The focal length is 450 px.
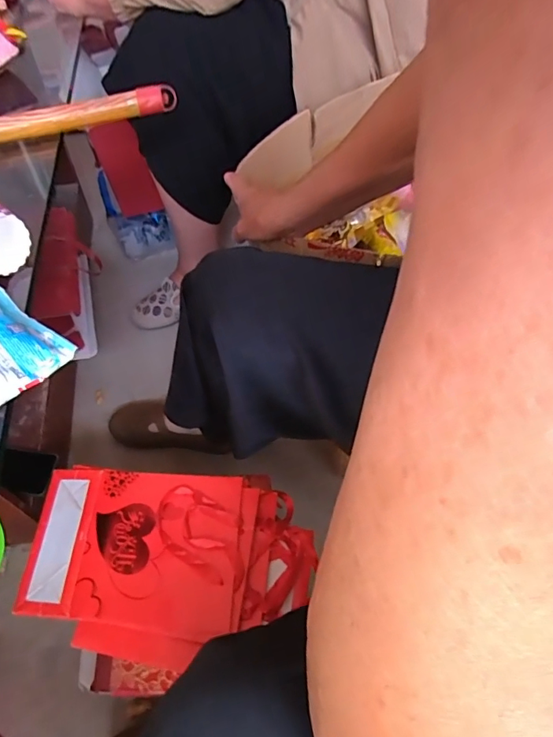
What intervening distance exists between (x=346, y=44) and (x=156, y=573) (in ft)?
2.618

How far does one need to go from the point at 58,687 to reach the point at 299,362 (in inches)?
23.74

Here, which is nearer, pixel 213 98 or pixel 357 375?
pixel 357 375

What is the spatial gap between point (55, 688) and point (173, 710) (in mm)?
547

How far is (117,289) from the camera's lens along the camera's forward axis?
3.473 ft

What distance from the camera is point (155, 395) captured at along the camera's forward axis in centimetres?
103.1

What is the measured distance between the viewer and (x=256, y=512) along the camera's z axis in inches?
21.23

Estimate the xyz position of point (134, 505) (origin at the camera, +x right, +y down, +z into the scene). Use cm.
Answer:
(-18.3, 17.9, 53.3)

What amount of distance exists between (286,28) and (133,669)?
914 millimetres

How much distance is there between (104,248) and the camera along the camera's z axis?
1.254 metres

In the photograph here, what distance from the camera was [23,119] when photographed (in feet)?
1.819

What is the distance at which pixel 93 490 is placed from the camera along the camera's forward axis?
0.545 metres

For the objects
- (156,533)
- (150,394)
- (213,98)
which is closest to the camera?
(156,533)

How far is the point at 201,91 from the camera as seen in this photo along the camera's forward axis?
0.748 m

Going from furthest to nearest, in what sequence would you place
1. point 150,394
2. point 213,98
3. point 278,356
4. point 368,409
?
point 150,394 > point 213,98 > point 278,356 > point 368,409

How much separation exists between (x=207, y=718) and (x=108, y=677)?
0.323m

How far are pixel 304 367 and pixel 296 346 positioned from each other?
2.6 centimetres

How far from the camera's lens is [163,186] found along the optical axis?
2.710 ft

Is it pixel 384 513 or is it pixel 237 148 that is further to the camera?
pixel 237 148

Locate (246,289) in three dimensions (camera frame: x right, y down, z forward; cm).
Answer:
(-3.0, -6.6, 41.7)

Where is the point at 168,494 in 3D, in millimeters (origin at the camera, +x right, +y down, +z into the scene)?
(-140, 166, 541)

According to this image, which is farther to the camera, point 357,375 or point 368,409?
point 357,375

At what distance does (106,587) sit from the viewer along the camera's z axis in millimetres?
466
